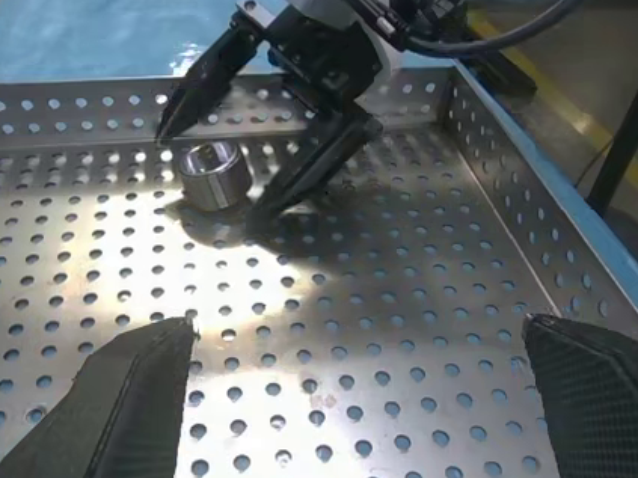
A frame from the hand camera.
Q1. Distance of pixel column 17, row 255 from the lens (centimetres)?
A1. 27 centimetres

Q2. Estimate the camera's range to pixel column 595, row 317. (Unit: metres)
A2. 0.24 metres

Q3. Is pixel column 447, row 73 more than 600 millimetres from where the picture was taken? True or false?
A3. false

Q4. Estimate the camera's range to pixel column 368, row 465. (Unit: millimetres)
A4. 199 millimetres

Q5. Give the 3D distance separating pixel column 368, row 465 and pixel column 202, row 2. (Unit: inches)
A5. 17 inches

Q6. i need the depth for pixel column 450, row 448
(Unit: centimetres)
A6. 20 centimetres

